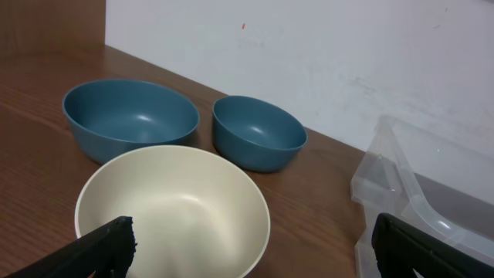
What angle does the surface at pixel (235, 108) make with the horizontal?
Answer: 74°
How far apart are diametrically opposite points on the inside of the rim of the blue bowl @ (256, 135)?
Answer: 154 mm
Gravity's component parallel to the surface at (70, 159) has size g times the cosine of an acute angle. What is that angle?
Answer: 90°
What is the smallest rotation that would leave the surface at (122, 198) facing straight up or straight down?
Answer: 57°
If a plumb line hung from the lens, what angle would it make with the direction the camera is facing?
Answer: 59°
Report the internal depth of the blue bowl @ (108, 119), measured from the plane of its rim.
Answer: 60 mm
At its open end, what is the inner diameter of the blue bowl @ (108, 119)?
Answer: 152 mm
